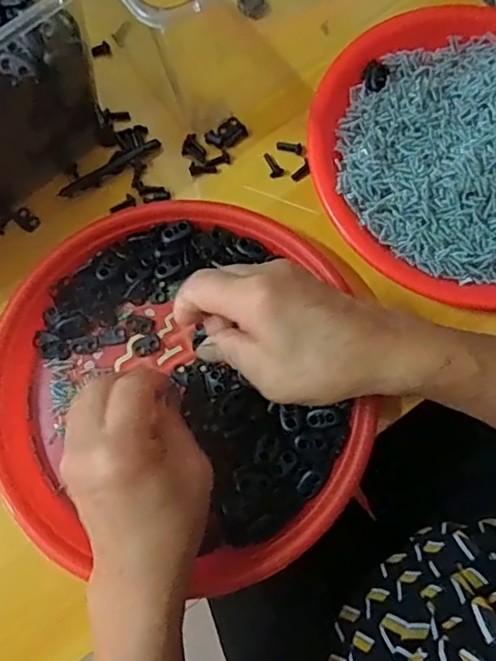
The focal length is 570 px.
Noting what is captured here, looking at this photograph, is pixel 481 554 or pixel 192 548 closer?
pixel 192 548

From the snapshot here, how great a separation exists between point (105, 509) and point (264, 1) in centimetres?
38.9

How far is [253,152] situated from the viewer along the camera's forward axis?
41.2 cm

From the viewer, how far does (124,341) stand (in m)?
0.38

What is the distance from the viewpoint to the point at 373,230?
0.38 meters

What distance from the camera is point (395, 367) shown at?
26.8cm

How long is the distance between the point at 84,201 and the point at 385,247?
215 mm

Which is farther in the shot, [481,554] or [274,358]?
[481,554]

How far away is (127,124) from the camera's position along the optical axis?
0.42 meters

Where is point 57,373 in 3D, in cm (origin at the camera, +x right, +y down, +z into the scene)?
(-12.4, 2.7, 37.7)

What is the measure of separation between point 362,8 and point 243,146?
158mm

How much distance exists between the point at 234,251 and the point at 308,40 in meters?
0.19

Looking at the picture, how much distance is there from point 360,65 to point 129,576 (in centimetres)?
36.5

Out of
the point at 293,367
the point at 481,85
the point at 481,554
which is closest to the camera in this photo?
the point at 293,367

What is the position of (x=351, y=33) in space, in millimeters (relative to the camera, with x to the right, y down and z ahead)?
(82, -237, 439)

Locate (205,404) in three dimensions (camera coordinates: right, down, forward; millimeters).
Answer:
(-27, 47, 368)

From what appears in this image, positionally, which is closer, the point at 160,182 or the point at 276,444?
the point at 276,444

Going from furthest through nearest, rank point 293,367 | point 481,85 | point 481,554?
point 481,85, point 481,554, point 293,367

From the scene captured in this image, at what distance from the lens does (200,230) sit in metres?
0.38

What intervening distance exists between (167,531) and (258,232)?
0.639ft

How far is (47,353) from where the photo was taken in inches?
14.91

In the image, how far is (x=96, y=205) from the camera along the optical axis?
406 millimetres

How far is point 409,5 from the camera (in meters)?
0.44
